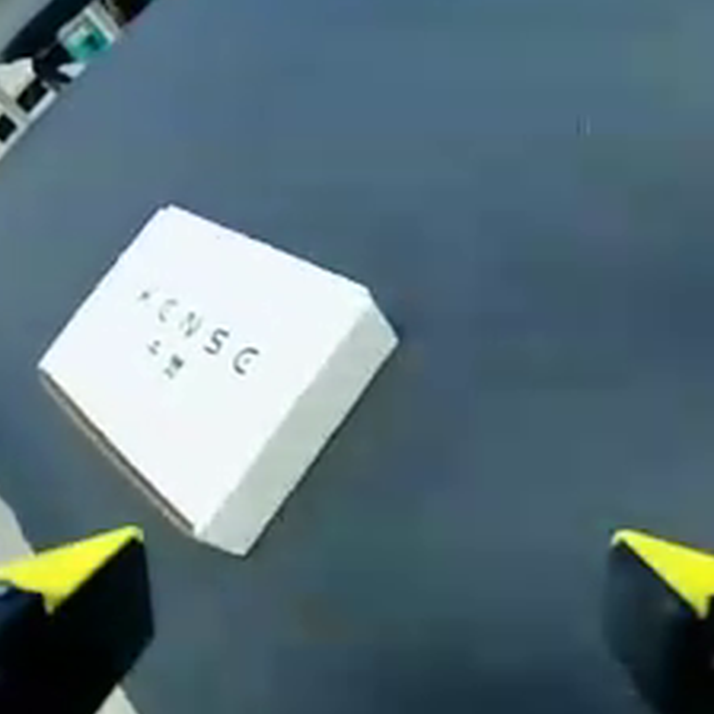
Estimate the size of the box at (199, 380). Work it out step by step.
Actual span ~ 15.2 cm
Opposite edges: (130, 473), (293, 256)
Apparent span = sqrt((293 - 130)**2 + (473 - 256)**2) = 271 px
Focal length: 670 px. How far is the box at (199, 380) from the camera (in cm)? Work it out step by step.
Distance from the camera = focal length * actual span / apparent span = 670 * 15.2 / 271 = 37.6 cm
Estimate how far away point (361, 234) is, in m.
0.421
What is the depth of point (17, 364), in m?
0.508
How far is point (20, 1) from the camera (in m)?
1.406
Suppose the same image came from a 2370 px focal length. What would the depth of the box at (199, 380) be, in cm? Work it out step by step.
Distance from the camera = focal length * actual span / apparent span = 2370 * 15.2 / 271 = 132.9 cm
